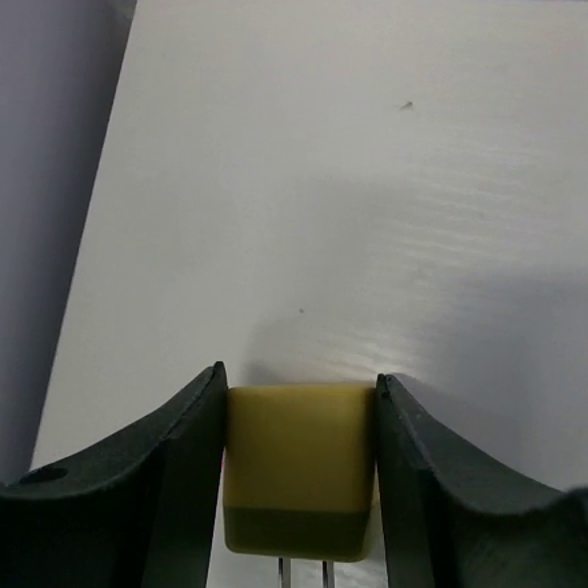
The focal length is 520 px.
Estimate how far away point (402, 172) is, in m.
0.17
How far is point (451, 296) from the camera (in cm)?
15.7
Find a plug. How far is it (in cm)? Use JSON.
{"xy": [299, 455], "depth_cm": 12.9}
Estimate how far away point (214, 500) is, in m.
0.12
